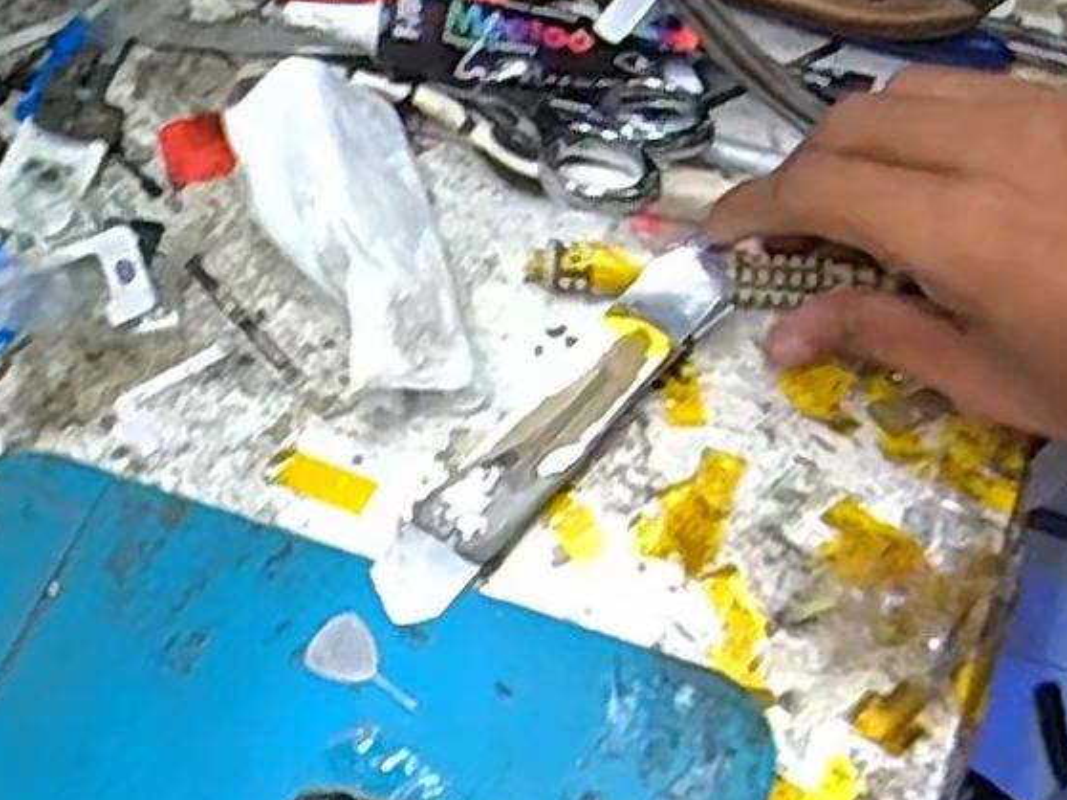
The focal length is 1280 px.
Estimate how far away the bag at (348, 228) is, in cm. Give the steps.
Opposite edges: (288, 58), (413, 395)
Actual size ≈ 8.9 cm
Size in the image = sqrt((413 - 288)^2 + (395 - 58)^2) = 359 px
Depth = focal length * actual size / size in the image = 1280 * 8.9 / 359 = 31.7 cm
